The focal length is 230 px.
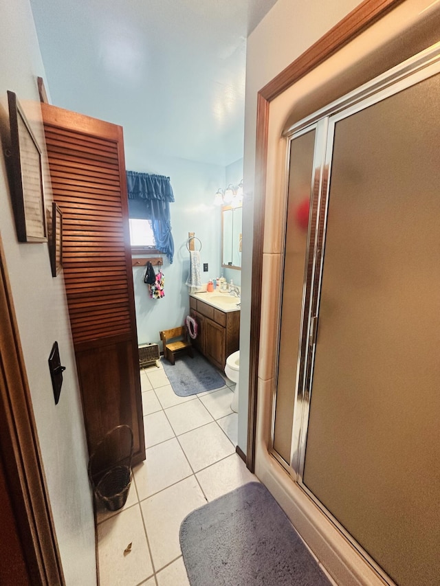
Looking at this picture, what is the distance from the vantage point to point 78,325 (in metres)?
1.23

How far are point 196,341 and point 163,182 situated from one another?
1998mm

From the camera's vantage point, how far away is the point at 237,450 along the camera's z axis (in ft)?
5.53

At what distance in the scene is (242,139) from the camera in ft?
7.70

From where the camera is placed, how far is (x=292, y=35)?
98cm

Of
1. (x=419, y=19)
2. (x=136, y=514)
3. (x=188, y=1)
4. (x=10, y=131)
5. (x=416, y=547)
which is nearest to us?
(x=10, y=131)

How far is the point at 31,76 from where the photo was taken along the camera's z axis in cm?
89

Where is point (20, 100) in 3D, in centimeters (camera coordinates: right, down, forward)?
(-51, -49, 59)

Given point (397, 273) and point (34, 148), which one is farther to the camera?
point (397, 273)

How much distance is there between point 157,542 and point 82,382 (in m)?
0.90

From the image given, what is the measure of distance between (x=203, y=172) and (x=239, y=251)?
3.74 feet

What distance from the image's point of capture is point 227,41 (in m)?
1.24

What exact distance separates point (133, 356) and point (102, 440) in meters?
0.51

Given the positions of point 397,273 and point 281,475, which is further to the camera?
point 281,475

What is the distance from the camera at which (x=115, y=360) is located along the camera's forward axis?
1365 mm

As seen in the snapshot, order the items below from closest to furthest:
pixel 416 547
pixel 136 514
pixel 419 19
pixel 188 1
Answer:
pixel 419 19
pixel 416 547
pixel 188 1
pixel 136 514

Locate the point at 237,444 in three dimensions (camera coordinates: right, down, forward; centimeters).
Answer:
(13, 112, 172)

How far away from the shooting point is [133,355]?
1.43 meters

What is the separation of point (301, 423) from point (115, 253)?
1.34m

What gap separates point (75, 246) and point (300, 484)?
1.71m

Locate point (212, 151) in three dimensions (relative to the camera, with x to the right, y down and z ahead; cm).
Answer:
(-9, -161, 263)

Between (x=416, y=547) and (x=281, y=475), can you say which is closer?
(x=416, y=547)

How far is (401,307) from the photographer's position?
773 mm
